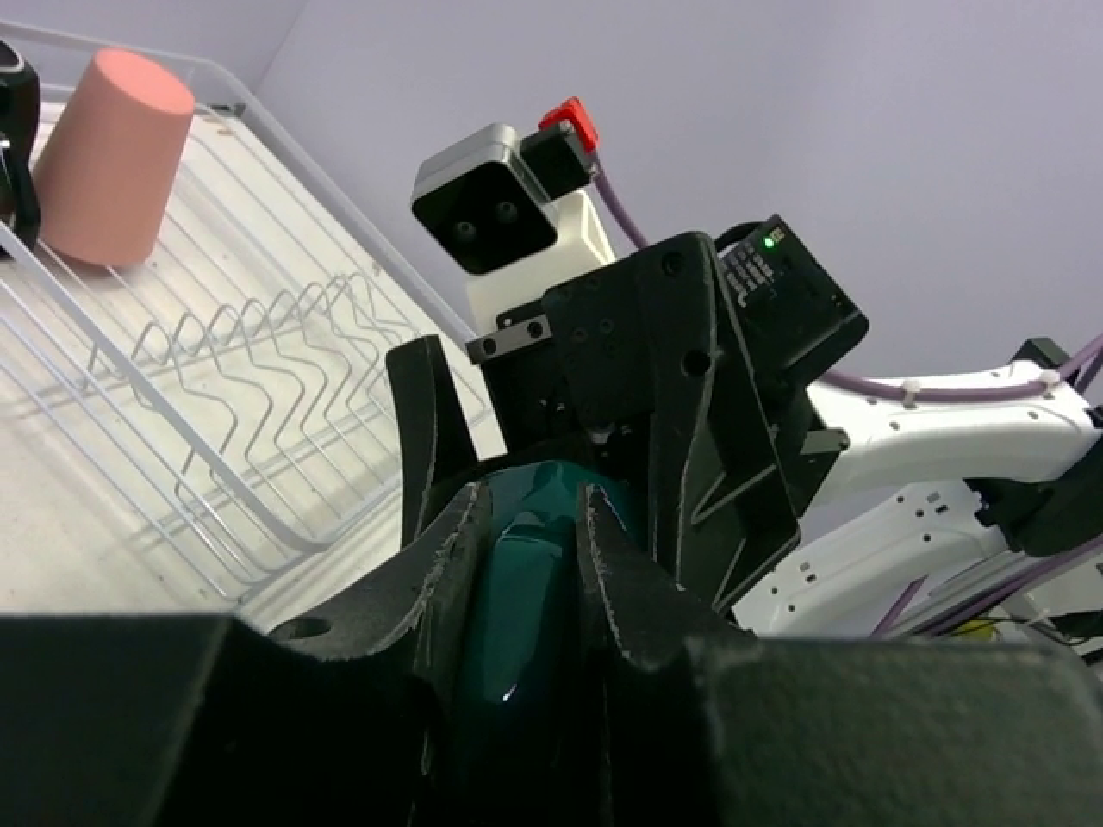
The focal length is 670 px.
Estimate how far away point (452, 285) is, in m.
0.841
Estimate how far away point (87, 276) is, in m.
0.493
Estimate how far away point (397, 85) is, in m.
0.777
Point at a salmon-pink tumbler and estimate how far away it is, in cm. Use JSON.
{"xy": [105, 171], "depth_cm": 44.1}
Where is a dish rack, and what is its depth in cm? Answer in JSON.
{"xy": [212, 374], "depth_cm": 52.3}
